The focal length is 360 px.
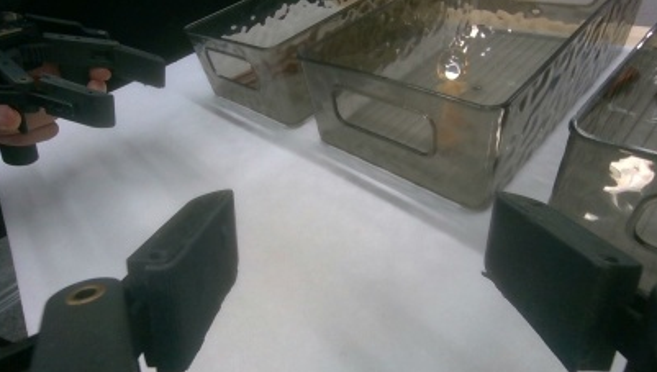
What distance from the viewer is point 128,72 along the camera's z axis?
0.942 feet

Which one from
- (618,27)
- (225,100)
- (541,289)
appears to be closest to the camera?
(541,289)

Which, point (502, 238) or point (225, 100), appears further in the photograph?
point (225, 100)

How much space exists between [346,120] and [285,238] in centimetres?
9.7

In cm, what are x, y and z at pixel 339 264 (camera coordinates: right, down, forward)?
(0.7, 4.7, 21.4)

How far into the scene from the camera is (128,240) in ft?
0.861

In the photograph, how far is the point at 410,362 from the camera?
16.7 cm

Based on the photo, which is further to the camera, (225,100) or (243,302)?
(225,100)

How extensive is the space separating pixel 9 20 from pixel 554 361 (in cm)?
39.6

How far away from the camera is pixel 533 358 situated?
6.25 inches

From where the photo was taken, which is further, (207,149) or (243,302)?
(207,149)

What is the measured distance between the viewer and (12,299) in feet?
3.474

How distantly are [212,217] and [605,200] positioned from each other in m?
0.164

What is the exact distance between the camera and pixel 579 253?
0.068 meters

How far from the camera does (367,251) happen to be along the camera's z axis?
0.712ft

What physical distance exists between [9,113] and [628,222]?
1.170 ft

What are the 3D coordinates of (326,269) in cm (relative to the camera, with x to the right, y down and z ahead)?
(-0.1, 5.0, 21.3)

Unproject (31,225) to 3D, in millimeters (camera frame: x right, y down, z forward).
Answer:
(-249, 33, 296)

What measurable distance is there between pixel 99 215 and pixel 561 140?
0.361 meters

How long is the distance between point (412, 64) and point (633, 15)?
18.1 centimetres

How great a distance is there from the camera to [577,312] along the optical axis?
68 millimetres

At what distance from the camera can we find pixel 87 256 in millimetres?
258

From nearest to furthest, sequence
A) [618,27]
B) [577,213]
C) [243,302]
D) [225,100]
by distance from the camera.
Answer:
[577,213] → [243,302] → [618,27] → [225,100]
